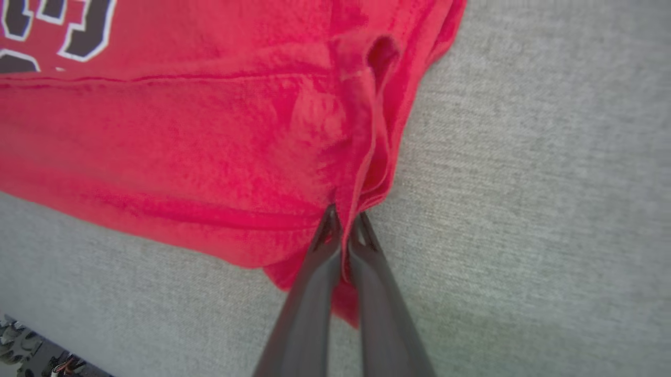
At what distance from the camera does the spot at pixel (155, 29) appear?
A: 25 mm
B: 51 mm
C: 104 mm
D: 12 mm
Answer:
C
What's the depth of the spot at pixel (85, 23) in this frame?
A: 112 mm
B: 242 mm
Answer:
A
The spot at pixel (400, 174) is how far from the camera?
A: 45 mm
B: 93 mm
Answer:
B
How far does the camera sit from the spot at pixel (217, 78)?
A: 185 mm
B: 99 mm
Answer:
B
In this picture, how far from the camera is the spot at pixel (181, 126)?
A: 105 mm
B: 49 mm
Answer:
A
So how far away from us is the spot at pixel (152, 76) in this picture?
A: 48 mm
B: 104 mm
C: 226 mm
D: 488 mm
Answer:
B
